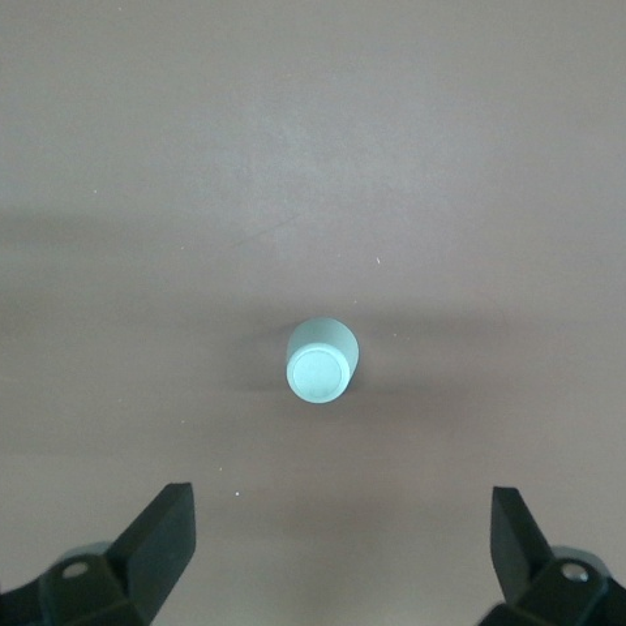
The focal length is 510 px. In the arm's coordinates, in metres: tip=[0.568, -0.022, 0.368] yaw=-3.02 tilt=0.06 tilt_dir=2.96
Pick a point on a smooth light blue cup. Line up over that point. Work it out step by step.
Smooth light blue cup: at (321, 344)
Where the gripper would land: (348, 326)
Error right in the picture ≈ -0.024 m
Error up in the picture ≈ -0.004 m
Picture right, in the arm's axes = (cos(yaw), sin(yaw)) = (cos(-3.02), sin(-3.02)) = (-0.993, -0.121)
Picture up, in the arm's axes = (-sin(yaw), cos(yaw)) = (0.121, -0.993)
Move = error right · picture right + error up · picture up = -0.024 · (-0.993, -0.121) + (-0.004) · (0.121, -0.993) = (0.023, 0.007) m
New position = tip + move = (0.568, -0.022) + (0.023, 0.007) = (0.591, -0.015) m
Distance to move = √(0.023² + 0.007²) = 0.024 m
Already lined up (within 0.02 m)? 0.024 ≥ 0.02, so no
